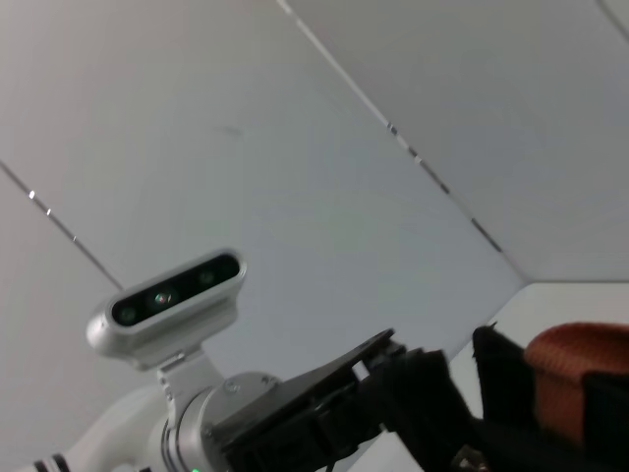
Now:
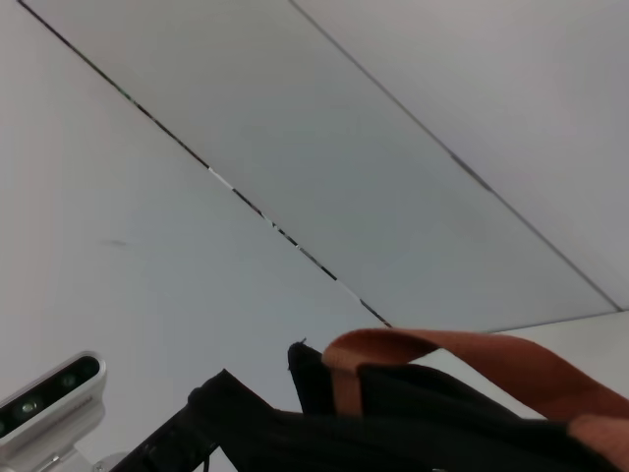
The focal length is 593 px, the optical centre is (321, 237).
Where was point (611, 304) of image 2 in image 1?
out of view
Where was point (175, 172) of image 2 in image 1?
[308, 69]
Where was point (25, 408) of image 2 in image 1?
[158, 298]
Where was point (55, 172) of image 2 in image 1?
[188, 52]
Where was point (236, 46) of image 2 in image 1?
out of view
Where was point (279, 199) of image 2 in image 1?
[417, 112]
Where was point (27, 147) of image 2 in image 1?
[163, 22]
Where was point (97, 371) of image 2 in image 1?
[237, 272]
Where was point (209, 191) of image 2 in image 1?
[340, 94]
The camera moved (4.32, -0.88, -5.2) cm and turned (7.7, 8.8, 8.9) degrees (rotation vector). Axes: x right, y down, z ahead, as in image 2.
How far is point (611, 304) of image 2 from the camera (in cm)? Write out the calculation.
Match in image 1: out of view, so can't triangulate
Estimated depth ≈ 59.2 cm
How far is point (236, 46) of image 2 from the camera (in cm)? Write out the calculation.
Match in image 1: out of view, so can't triangulate
Estimated depth ≈ 61.7 cm
